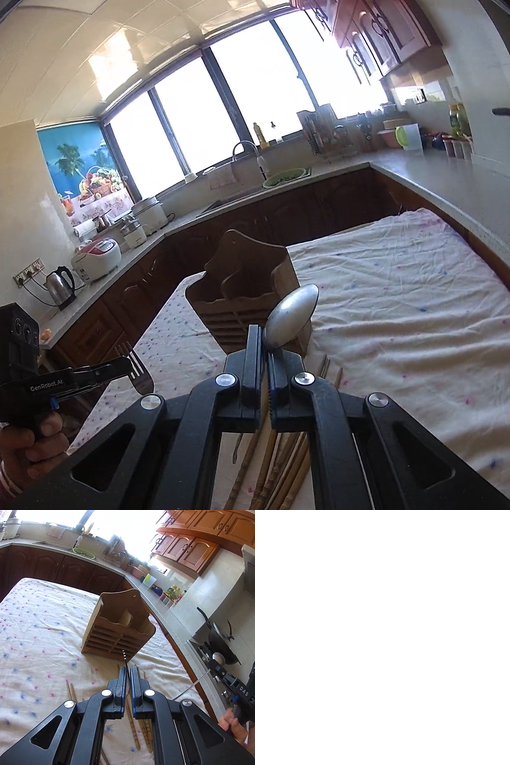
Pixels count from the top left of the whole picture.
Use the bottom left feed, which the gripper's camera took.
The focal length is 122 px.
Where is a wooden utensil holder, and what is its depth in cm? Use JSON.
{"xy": [119, 627], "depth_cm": 25.7}
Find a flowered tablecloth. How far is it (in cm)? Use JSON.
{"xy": [34, 627], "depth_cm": 24.5}
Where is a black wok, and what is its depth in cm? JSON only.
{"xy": [221, 639], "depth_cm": 54.3}
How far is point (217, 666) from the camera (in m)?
0.176
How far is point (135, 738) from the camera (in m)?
0.193
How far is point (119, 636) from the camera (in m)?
0.276
